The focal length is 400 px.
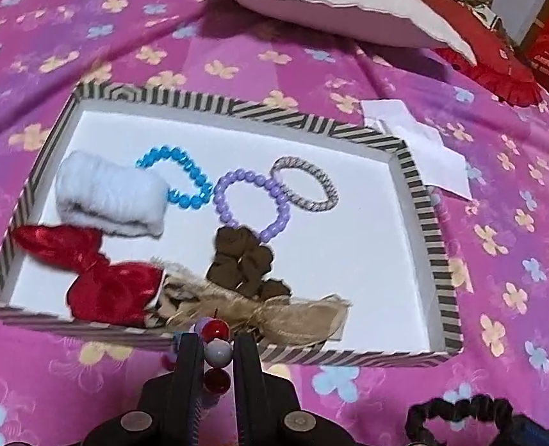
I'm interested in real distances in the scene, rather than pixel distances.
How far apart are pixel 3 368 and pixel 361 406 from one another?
24.7 cm

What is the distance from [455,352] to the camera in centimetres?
25.9

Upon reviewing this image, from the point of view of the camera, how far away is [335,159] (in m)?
0.40

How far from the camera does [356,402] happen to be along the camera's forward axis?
0.26 m

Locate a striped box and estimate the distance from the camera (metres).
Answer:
[437, 256], 0.322 metres

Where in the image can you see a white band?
[111, 195]

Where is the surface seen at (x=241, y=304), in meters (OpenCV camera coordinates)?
(-0.019, 0.047, 0.225)

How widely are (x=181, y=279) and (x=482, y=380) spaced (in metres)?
0.27

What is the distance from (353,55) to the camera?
567 millimetres

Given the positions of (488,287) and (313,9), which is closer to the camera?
(488,287)

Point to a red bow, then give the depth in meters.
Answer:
(105, 272), 0.235 meters

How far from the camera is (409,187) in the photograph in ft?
1.24

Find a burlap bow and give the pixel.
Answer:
[270,313]

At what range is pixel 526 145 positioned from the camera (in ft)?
1.97

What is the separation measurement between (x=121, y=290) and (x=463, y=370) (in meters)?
0.28

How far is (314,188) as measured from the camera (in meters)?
0.36

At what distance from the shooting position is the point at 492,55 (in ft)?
2.18

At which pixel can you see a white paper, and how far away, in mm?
[417,140], 430 mm

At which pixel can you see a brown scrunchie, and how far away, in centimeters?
(241,262), 26.9 centimeters

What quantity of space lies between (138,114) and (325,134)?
0.19 meters

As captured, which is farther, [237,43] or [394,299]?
[237,43]

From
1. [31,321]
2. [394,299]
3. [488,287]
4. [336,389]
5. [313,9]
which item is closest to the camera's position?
[31,321]

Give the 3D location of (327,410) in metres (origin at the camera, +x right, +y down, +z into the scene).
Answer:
(0.040, 0.127, 0.247)
